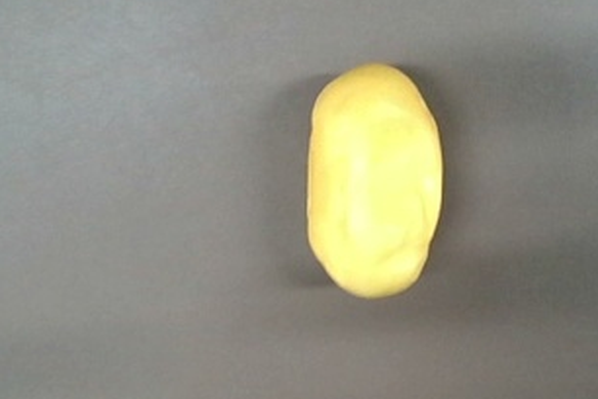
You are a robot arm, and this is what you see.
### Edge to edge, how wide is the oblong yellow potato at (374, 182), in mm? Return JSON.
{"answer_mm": 48}

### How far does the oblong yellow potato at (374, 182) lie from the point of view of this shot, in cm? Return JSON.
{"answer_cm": 26.1}

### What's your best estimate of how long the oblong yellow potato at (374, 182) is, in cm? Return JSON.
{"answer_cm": 8.4}

